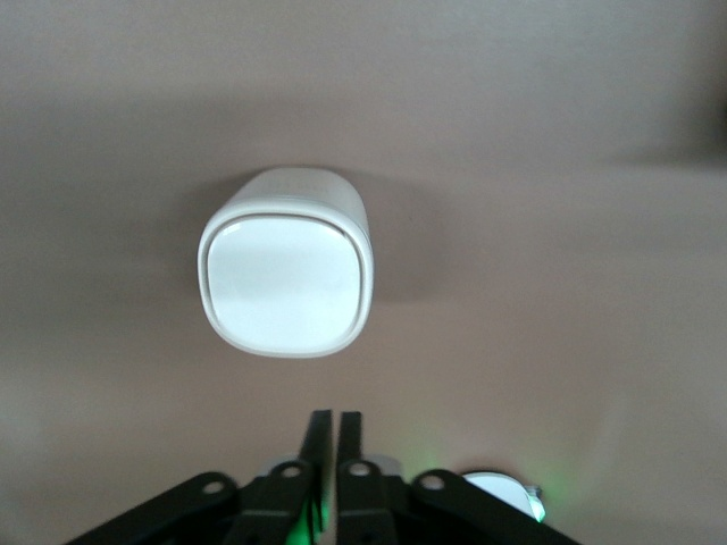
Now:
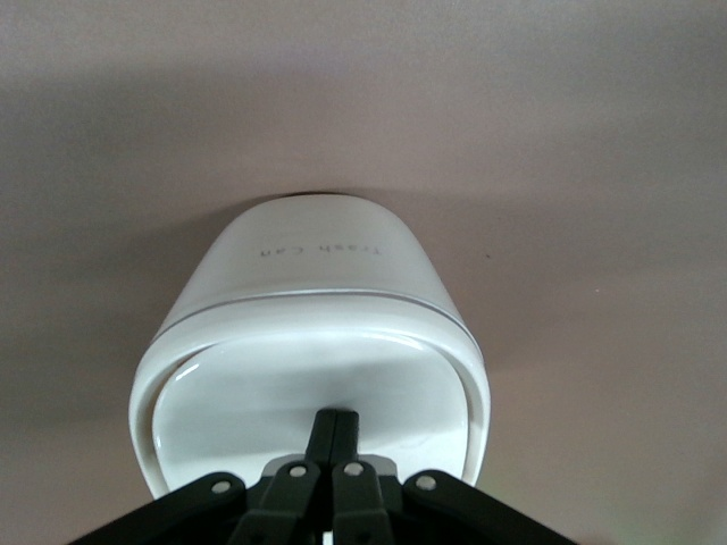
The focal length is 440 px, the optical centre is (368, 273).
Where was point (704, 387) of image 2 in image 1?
[565, 333]
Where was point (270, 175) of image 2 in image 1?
[280, 154]
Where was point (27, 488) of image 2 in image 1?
[99, 353]
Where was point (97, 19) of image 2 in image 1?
[197, 61]
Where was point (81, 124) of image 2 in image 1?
[178, 115]
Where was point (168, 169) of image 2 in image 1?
[222, 145]
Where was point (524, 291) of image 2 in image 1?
[434, 245]
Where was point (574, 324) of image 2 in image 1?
[469, 272]
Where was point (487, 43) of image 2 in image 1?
[408, 90]
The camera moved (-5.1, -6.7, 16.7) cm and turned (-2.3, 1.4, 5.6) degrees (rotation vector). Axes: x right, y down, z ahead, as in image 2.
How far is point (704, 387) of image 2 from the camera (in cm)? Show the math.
In image 1: (565, 333)
Lens distortion: small
Corrected for the turn = (565, 333) rotated by (2.3, -1.4, -5.6) degrees = (556, 296)
Shift in x = 556 - 704 = -148 px
Pixels from centre = 556 - 368 = 188 px
Depth = (focal length * move right - pixels from centre * move ahead) / shift = (440 * (-5.1) - 188 * 16.7) / (-148) = (-2244 - 3139.6) / (-148) = -5383.6 / (-148) = 36.4 cm
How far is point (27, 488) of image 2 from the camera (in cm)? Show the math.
In image 1: (99, 353)
Lens distortion: small
Corrected for the turn = (99, 353) rotated by (2.3, -1.4, -5.6) degrees = (95, 362)
Shift in y = 362 - 488 = -126 px
Pixels from centre = 362 - 273 = 89 px
Depth = (focal length * move down - pixels from centre * move ahead) / shift = (440 * (-6.7) - 89 * 16.7) / (-126) = (-2948 - 1486.3) / (-126) = -4434.3 / (-126) = 35.2 cm
